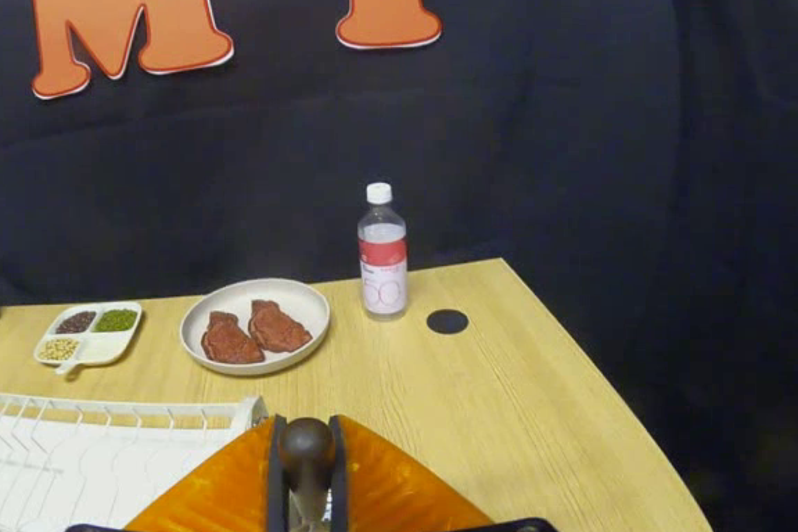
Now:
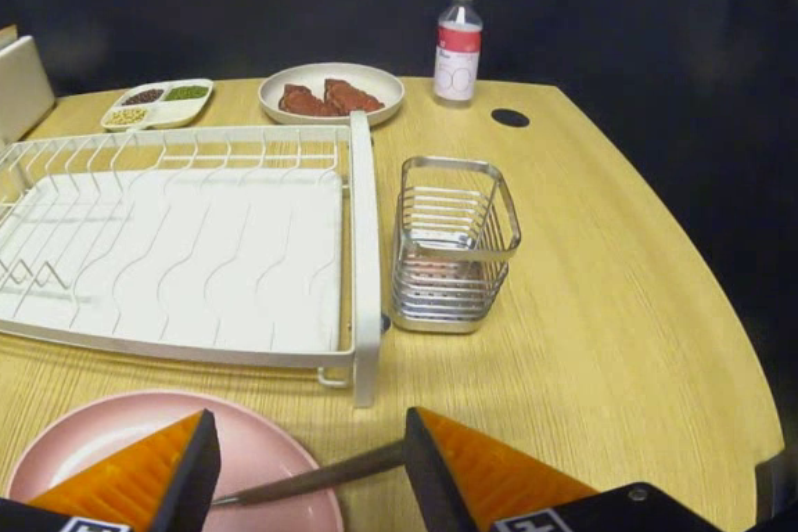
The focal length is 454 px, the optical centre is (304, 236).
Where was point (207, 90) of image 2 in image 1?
[135, 317]
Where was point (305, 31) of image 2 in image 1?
[233, 232]
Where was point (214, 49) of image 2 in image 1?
[145, 258]
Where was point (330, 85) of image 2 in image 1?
[256, 309]
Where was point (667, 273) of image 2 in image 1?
[613, 494]
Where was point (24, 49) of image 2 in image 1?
out of view
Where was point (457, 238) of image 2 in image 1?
hidden
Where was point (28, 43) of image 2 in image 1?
out of view
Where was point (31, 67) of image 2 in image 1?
out of view
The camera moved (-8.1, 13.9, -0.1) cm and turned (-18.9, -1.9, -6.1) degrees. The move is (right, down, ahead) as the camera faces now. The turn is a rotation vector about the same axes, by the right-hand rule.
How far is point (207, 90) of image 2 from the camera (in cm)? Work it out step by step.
Same point in image 1: (135, 317)
Lens distortion: too large to triangulate
Estimated depth ≈ 63.1 cm
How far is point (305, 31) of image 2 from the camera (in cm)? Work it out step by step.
Same point in image 1: (233, 232)
Lens distortion: too large to triangulate
Estimated depth ≈ 68.3 cm
